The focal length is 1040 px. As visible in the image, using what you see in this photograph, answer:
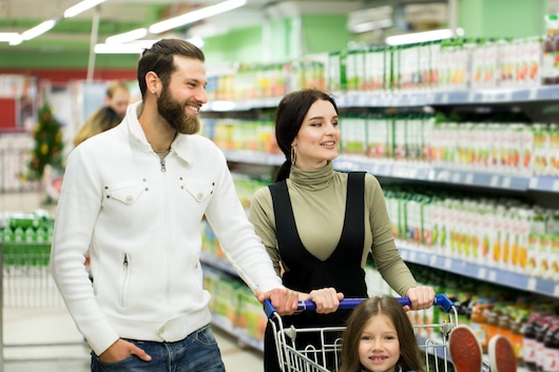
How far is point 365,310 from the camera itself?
288cm

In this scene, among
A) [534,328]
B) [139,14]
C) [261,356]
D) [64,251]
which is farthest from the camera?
[139,14]

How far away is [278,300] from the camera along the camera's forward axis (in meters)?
2.84

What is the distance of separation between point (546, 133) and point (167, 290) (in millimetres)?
2559

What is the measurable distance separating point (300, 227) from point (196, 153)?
0.65 metres

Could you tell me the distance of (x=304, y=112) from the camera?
11.1ft

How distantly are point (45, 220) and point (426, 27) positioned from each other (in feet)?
33.6

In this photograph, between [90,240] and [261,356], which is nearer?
[90,240]

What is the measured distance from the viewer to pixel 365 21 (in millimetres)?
17113

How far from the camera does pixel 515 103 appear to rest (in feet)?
19.3

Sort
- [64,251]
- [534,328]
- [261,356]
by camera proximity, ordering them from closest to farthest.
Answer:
[64,251] < [534,328] < [261,356]

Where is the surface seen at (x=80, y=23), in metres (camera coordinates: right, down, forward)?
(-4.87, -3.97, 25.48)

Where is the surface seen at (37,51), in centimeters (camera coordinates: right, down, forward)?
(-694, -387, 2985)

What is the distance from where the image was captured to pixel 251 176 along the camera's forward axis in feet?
26.8

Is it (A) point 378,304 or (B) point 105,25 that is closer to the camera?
(A) point 378,304

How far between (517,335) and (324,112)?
6.79 ft

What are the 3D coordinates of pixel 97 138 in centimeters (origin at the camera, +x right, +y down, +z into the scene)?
(-48, -13, 274)

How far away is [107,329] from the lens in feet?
8.52

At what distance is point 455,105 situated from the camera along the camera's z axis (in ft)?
20.6

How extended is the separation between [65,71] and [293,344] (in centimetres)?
2828

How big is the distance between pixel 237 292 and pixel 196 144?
4856 millimetres

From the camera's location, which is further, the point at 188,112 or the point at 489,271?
the point at 489,271

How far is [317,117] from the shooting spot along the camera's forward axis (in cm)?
337
